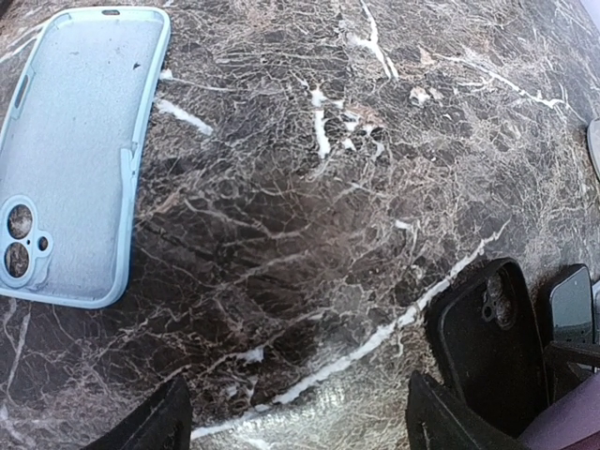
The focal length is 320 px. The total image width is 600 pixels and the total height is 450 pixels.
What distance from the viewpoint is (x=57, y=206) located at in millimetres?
116

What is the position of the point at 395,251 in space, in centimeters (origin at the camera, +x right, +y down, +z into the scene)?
(5.1, 1.3, 15.3)

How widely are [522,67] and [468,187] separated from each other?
16.4cm

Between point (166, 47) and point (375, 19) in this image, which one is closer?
point (166, 47)

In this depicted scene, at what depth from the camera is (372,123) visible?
161 millimetres

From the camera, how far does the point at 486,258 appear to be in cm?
16.7

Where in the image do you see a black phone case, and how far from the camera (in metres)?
(488, 345), 0.156 metres

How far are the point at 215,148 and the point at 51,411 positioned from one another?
0.488 ft

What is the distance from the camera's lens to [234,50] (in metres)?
0.150

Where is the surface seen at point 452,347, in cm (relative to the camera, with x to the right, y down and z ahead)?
(8.6, 6.5, 15.0)

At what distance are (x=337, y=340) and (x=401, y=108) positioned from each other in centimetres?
12.9

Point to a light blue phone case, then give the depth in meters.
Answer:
(77, 150), 0.121 meters

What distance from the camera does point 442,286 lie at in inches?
6.15

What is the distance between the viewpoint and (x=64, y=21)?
0.408ft

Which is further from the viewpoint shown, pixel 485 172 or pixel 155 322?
pixel 485 172

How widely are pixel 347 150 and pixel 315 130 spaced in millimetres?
19

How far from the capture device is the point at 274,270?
5.43 inches

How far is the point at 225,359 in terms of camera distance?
12.7 centimetres

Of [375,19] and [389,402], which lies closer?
[389,402]
